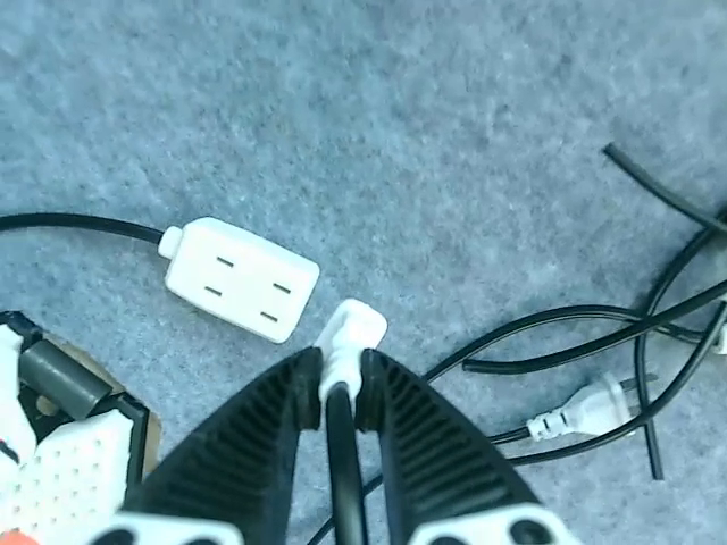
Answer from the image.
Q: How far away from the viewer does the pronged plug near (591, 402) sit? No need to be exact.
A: The image puts the pronged plug near (591, 402) at a depth of 20 centimetres.
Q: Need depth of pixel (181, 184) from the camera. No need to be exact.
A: In camera coordinates, pixel (181, 184) has a depth of 19 centimetres.
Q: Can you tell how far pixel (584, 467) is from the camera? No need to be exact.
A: In this image, the depth of pixel (584, 467) is roughly 21 centimetres.
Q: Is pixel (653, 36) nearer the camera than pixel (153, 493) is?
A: nope
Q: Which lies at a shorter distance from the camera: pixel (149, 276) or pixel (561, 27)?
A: Looking at pixel (149, 276) and pixel (561, 27), the camera sits closer to pixel (561, 27).
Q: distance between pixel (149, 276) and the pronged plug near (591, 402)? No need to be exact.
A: The direct distance between pixel (149, 276) and the pronged plug near (591, 402) works out to 18 centimetres.
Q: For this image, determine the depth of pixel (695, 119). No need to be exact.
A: Looking through the camera, pixel (695, 119) is about 18 centimetres away.
